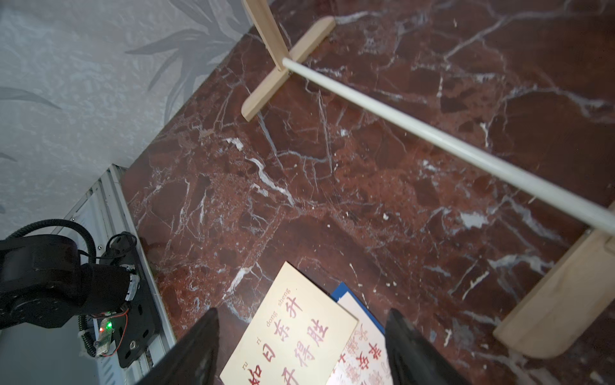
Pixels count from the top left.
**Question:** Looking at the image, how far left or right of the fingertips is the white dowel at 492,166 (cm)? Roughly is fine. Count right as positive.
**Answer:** 17

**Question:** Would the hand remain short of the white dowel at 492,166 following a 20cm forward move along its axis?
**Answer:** no

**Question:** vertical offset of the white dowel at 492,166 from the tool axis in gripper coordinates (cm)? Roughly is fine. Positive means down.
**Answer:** -2

